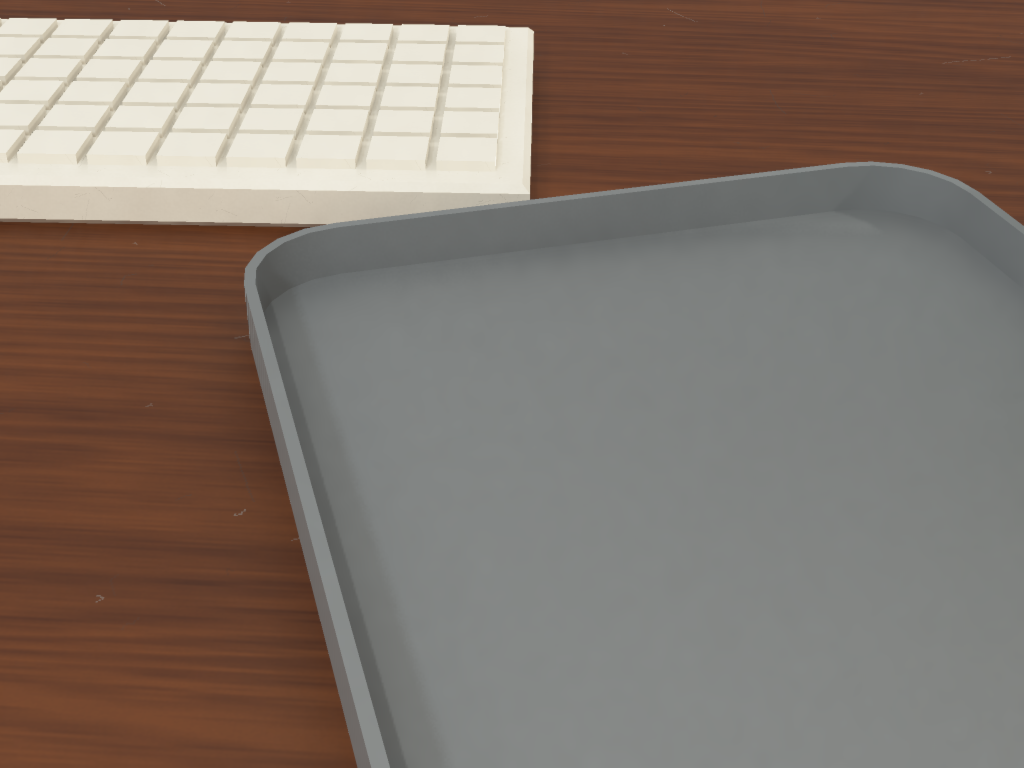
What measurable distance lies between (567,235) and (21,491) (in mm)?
154

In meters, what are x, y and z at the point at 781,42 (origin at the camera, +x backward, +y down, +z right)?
(-0.509, -0.125, 0.098)

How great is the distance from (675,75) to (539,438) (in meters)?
0.23

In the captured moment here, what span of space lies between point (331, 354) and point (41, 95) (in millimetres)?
157

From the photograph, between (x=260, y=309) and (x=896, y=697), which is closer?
(x=896, y=697)

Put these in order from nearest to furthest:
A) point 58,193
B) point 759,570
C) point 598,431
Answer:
point 759,570
point 598,431
point 58,193

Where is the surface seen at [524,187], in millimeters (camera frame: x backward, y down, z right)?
(-372, -52, 3)

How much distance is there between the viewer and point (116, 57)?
0.44 m

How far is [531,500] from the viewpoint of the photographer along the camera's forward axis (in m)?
0.28

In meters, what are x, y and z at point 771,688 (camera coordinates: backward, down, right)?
(-0.233, 0.051, 0.043)

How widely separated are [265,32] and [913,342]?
0.25 metres

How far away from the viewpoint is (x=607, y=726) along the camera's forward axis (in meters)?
0.23

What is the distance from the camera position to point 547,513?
272mm

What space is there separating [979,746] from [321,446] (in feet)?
0.46

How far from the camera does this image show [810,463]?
0.29m

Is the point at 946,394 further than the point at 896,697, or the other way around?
the point at 946,394

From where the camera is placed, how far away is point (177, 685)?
0.24 metres

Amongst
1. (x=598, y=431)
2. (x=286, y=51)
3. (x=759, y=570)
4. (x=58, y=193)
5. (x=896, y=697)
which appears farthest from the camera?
(x=286, y=51)

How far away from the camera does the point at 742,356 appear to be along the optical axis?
321 millimetres

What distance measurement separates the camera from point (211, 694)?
23.5 cm

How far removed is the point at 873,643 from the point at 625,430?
0.245 feet

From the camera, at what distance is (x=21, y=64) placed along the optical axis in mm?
440
